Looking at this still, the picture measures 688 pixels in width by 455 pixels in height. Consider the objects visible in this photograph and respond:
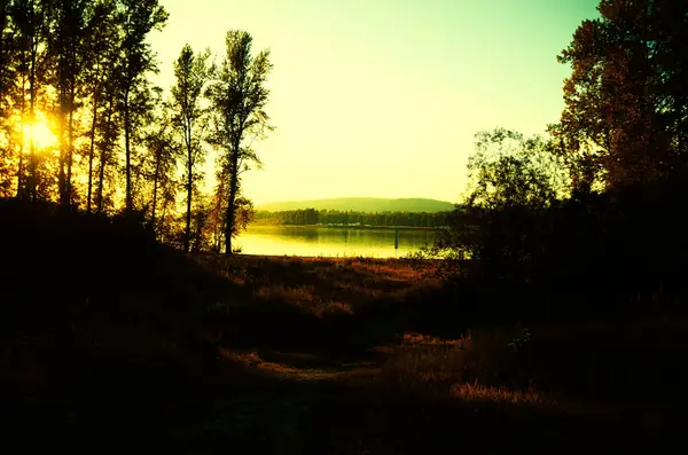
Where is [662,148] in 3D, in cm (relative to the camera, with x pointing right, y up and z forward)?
(1384, 344, 2044)

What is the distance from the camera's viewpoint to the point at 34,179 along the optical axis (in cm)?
2408

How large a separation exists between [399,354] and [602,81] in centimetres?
2230

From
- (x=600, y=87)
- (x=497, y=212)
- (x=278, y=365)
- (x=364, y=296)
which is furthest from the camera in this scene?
(x=600, y=87)

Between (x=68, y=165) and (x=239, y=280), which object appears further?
(x=68, y=165)

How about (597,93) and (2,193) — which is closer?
(2,193)

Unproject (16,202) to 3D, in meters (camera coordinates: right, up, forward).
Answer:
(-9.22, 0.71, 13.23)

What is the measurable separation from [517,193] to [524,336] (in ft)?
27.5

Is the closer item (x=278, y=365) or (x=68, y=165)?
(x=278, y=365)

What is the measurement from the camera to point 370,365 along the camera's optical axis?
38.0 ft

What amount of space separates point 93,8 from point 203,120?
11292mm

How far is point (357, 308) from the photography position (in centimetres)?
1822

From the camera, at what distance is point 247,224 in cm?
4084

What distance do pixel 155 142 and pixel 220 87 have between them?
22.0 feet

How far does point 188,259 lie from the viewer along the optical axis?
22.6m

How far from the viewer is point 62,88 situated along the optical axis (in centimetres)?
2816

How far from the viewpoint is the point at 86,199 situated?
102 feet

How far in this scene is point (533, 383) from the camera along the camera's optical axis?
775 centimetres

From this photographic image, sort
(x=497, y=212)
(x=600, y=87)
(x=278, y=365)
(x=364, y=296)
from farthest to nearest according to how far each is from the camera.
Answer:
(x=600, y=87) → (x=364, y=296) → (x=497, y=212) → (x=278, y=365)

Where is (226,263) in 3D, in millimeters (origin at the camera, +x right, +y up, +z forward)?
(-6338, -1917, 25344)

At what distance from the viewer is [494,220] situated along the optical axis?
16078mm

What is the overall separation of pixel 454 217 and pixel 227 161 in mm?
25731

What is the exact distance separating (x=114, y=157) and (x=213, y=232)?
1259cm
